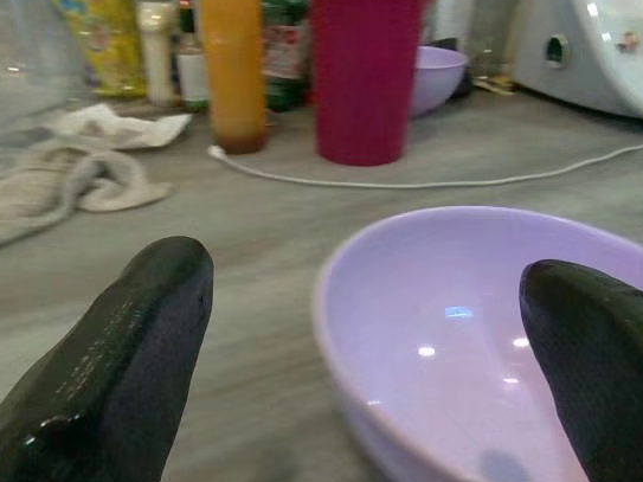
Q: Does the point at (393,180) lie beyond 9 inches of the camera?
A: yep
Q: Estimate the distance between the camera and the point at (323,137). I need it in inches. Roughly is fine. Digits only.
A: 17
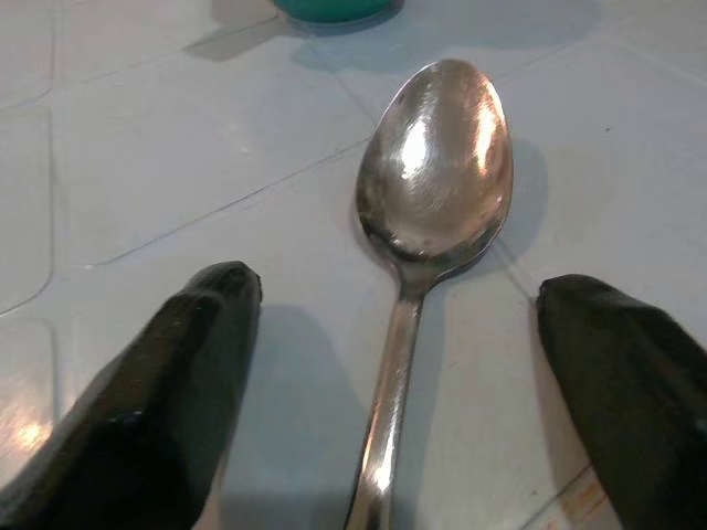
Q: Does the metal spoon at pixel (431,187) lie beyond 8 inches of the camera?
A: nope
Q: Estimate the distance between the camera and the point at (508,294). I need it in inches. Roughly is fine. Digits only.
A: 4
